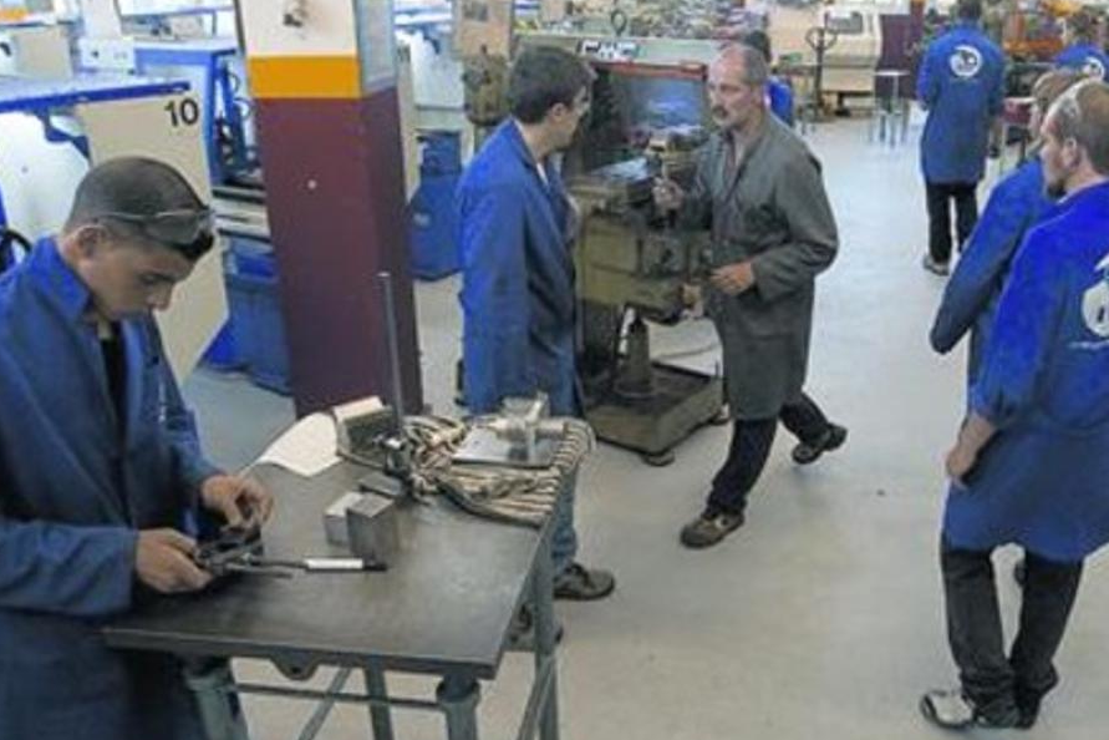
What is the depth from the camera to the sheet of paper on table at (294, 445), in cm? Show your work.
Edge pixels: (255, 465), (334, 419)
Physical span parallel to the image plane ~ 17.4 cm
Span in the image = sqrt((334 - 255)**2 + (465 - 419)**2) = 91 px
Focal length ~ 1010 px
Distance from the camera = focal length * physical span / span in the image = 1010 * 17.4 / 91 = 193.1 cm
